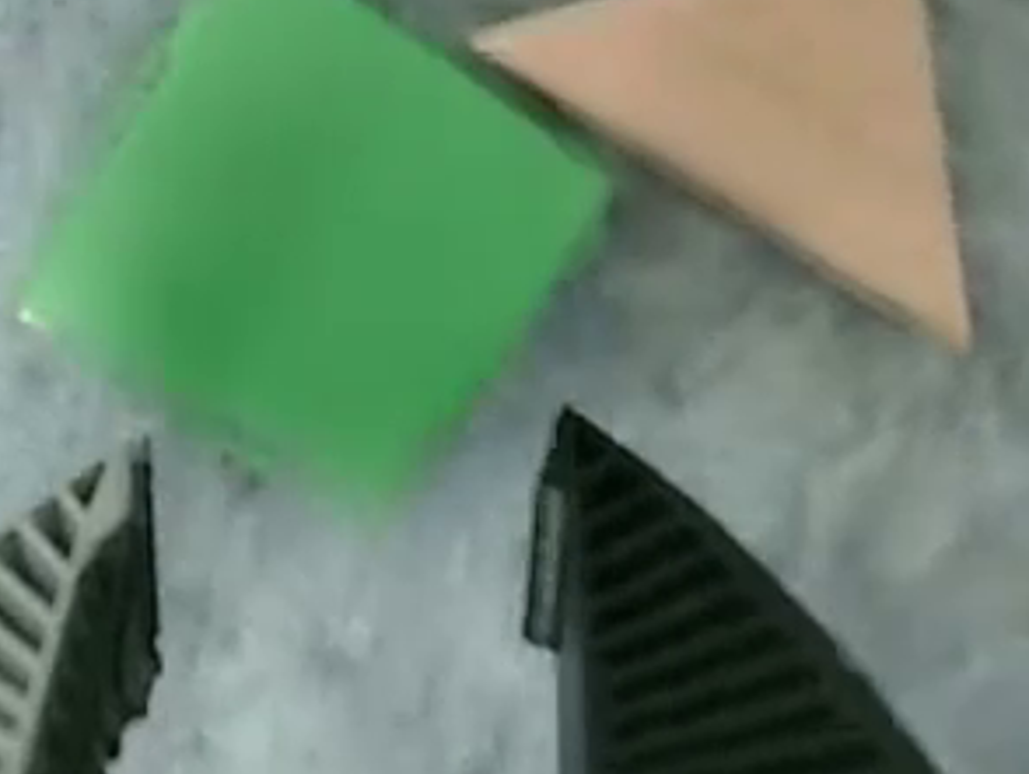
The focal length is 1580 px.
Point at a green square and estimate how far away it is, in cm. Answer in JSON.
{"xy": [320, 229], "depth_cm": 12.2}
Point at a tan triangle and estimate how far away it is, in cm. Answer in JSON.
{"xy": [764, 78], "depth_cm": 12.2}
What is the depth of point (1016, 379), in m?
0.14
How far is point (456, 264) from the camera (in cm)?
12.3
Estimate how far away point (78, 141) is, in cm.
13.0
